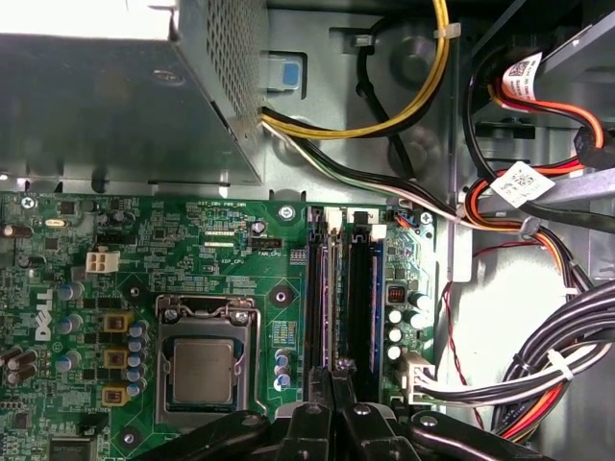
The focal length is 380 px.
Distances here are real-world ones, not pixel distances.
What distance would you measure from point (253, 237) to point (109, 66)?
135mm

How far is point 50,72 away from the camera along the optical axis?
2.70 inches

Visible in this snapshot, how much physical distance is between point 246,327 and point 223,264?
34mm

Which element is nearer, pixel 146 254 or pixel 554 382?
pixel 554 382

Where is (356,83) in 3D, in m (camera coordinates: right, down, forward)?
(0.028, -0.085, 0.211)

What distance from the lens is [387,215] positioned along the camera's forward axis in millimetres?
199

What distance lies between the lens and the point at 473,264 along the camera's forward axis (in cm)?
21.7

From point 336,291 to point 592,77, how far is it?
0.14 meters

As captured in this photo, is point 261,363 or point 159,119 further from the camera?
point 261,363

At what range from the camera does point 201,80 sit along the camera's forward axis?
0.239ft

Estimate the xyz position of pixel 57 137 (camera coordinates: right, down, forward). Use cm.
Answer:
(-7.8, -3.1, 11.8)

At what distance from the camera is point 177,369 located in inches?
7.46

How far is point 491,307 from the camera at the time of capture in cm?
21.6

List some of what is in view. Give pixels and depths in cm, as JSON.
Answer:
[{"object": "processor", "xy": [203, 369], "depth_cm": 19.0}]

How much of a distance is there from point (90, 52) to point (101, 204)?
154 millimetres

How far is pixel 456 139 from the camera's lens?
0.682ft

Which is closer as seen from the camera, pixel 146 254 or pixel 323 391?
pixel 323 391

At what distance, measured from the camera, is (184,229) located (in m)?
0.20
